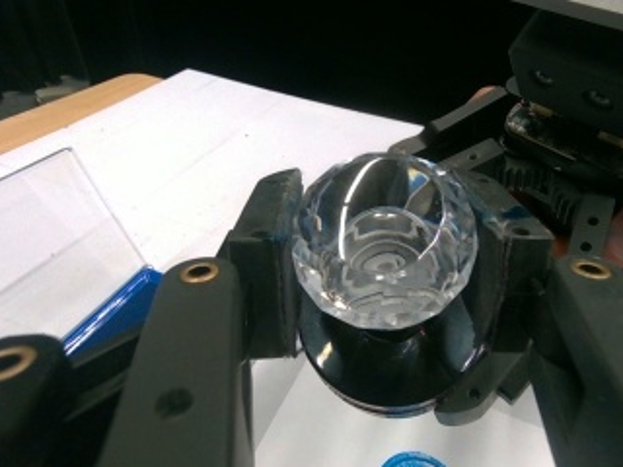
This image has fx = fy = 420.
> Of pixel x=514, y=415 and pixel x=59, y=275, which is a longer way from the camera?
pixel x=59, y=275
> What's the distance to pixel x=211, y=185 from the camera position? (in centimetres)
38
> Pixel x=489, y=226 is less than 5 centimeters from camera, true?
no
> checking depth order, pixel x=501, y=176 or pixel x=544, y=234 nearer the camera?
pixel x=544, y=234
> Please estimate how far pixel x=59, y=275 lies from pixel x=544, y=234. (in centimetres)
30
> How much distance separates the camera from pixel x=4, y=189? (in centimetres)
21
